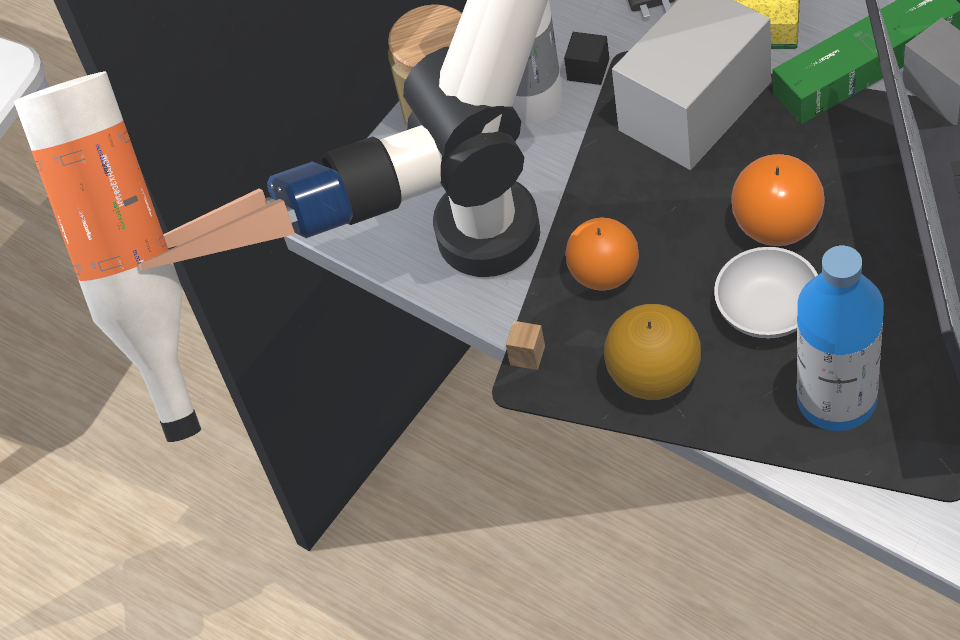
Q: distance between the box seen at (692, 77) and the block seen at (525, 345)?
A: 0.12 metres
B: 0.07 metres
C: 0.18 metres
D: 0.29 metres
D
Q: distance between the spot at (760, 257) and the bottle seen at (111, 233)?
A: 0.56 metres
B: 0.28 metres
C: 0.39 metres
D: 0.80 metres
A
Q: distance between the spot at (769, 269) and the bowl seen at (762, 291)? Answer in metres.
0.02 metres
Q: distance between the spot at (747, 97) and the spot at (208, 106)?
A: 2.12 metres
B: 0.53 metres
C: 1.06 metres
B
